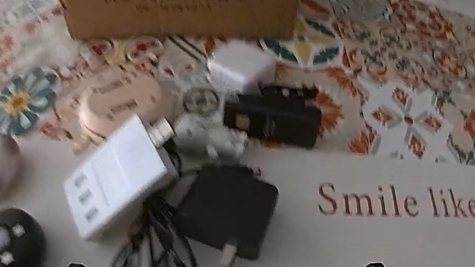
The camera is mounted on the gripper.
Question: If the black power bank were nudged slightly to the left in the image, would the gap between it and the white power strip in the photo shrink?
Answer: yes

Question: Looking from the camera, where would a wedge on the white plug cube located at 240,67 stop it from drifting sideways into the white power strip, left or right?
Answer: left

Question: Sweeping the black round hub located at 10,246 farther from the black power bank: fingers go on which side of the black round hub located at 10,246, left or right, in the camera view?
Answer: right

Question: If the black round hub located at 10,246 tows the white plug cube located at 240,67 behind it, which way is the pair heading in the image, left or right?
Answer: left

